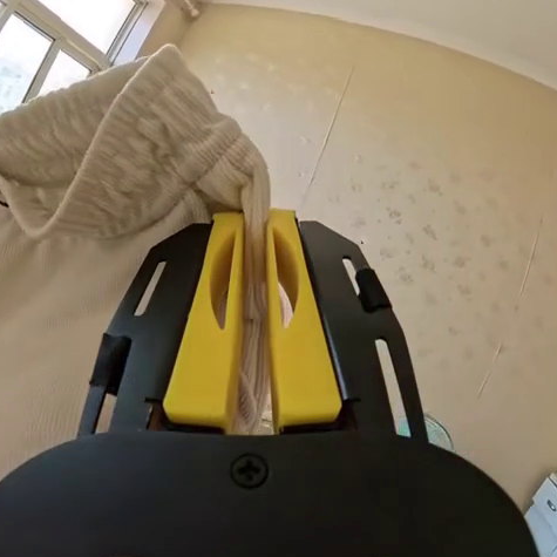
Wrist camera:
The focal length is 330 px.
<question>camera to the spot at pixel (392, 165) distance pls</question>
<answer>5.9 feet</answer>
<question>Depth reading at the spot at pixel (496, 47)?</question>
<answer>5.0 feet</answer>
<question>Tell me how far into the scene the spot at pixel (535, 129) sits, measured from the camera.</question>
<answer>5.2 feet</answer>
